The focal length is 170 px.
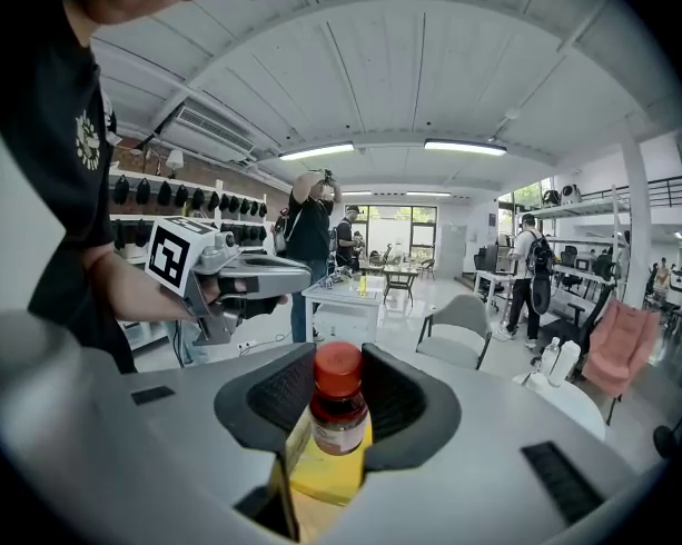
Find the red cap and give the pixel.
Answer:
[339,366]

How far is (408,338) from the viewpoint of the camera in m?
2.068

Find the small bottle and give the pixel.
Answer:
(336,416)

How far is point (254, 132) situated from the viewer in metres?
1.946

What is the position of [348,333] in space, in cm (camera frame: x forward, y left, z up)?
(216.1, -10.3, -79.8)

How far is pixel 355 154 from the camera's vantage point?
287.6cm

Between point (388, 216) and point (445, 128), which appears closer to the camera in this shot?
point (445, 128)

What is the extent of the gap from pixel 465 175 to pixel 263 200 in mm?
4540

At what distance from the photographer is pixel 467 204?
4.508 m

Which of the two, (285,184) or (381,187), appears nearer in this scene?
(285,184)

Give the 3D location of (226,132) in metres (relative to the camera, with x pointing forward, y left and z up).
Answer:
(1.629, 1.594, 1.915)

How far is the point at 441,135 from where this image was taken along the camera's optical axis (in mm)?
1855

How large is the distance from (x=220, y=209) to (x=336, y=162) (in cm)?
257.7

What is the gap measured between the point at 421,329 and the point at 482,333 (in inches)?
50.81

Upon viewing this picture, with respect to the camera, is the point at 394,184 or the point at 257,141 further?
the point at 394,184

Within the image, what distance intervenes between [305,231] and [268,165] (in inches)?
125.98

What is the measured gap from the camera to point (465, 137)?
175.7 centimetres

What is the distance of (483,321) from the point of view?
1.053m

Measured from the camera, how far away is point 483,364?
141.0cm
